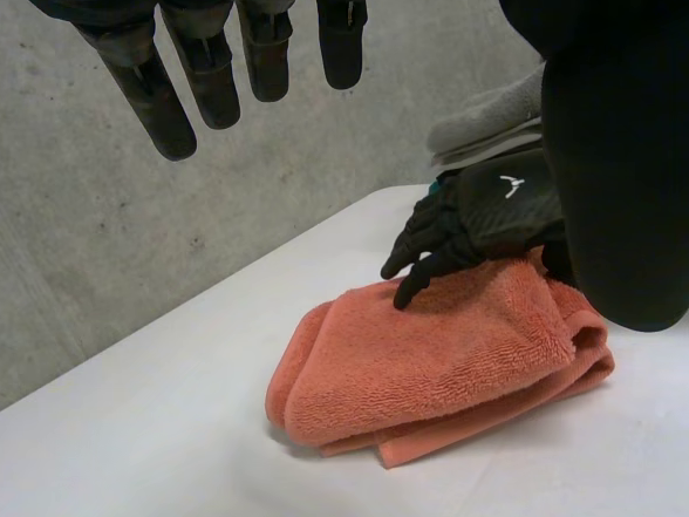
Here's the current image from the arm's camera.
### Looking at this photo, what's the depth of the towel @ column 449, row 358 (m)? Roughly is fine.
In this image, the depth of the towel @ column 449, row 358 is roughly 0.29 m.

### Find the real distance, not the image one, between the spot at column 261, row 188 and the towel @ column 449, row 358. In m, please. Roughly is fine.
From the spot at column 261, row 188 to the towel @ column 449, row 358 it is 0.58 m.

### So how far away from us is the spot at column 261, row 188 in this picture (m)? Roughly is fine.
The z-distance from the camera to the spot at column 261, row 188 is 0.80 m.

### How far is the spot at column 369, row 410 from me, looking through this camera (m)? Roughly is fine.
The range from the camera to the spot at column 369, row 410 is 0.29 m.

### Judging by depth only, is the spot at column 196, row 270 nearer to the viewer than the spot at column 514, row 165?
No

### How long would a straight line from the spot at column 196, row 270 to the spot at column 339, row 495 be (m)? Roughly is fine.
Measured point to point, the spot at column 196, row 270 and the spot at column 339, row 495 are 0.51 m apart.

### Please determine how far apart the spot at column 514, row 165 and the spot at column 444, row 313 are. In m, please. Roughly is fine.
The estimated distance from the spot at column 444, row 313 to the spot at column 514, row 165 is 0.12 m.

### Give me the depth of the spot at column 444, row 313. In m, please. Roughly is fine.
The estimated depth of the spot at column 444, row 313 from the camera is 0.32 m.

